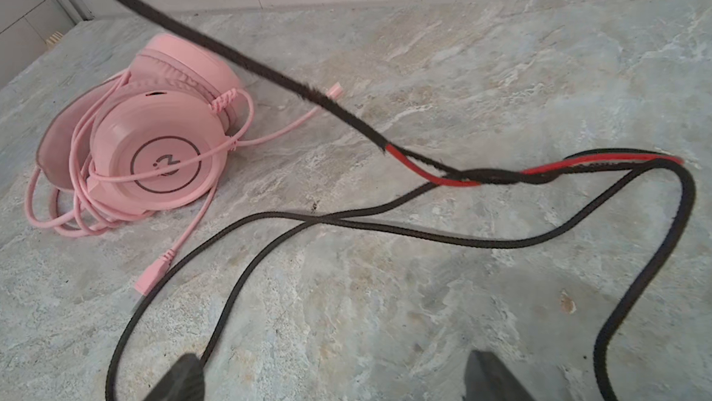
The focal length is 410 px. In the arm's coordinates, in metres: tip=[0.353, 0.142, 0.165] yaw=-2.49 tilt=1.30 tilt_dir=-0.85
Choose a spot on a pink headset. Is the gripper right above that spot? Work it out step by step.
Pink headset: pixel (162, 154)
Where the gripper would land: below the picture
Offset right in the picture ≈ -0.154 m
Offset up in the picture ≈ 0.192 m
Picture right, in the arm's axes = (cos(yaw), sin(yaw)) = (cos(-2.49), sin(-2.49)) = (-0.795, -0.606)
Picture up, in the arm's axes = (-sin(yaw), cos(yaw)) = (0.606, -0.795)
Move = offset right · picture right + offset up · picture up = -0.154 · (-0.795, -0.606) + 0.192 · (0.606, -0.795) = (0.239, -0.059) m
New position = tip + move = (0.353, 0.142) + (0.239, -0.059) = (0.592, 0.083) m
Distance to move = √(0.239² + (-0.059)²) = 0.246 m
Lined up (within 0.02 m)? 0.246 ≥ 0.02, so no
